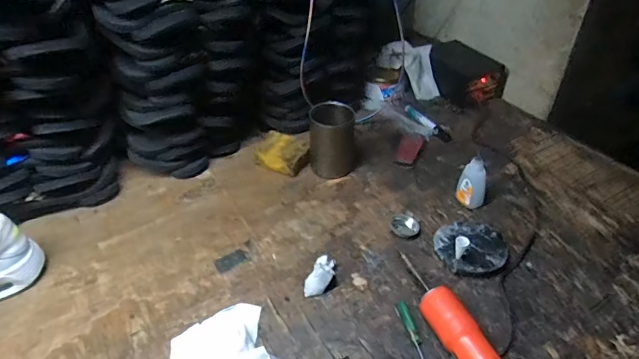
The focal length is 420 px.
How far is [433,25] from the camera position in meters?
1.070

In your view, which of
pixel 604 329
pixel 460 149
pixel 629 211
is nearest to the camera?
pixel 604 329

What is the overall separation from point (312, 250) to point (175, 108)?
322mm

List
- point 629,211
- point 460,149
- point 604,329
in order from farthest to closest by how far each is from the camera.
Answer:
point 460,149 > point 629,211 > point 604,329

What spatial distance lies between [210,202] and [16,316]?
29.8 centimetres

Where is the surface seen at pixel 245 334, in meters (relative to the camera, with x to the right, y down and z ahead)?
(-0.086, 0.182, 0.499)

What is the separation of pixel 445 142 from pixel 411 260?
0.312 meters

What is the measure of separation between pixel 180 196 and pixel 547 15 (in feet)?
2.534

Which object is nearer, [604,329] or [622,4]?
[604,329]

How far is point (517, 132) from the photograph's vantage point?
2.746ft

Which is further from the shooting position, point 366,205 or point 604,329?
point 366,205

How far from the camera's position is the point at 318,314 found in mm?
540

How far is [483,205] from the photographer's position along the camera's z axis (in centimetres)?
66.8

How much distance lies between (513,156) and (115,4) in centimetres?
69.2

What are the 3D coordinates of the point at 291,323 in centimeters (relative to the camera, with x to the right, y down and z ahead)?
(-3.5, 18.0, 53.1)

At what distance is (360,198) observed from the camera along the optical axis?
711 millimetres

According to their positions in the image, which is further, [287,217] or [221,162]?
[221,162]

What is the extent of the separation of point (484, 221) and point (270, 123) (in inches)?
17.40

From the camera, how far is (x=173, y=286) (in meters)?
0.575

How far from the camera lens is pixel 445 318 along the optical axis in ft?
1.604

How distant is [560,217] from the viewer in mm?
661

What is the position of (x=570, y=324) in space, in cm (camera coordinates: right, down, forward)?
(30.9, 17.8, 52.2)

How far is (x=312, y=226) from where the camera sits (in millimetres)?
654
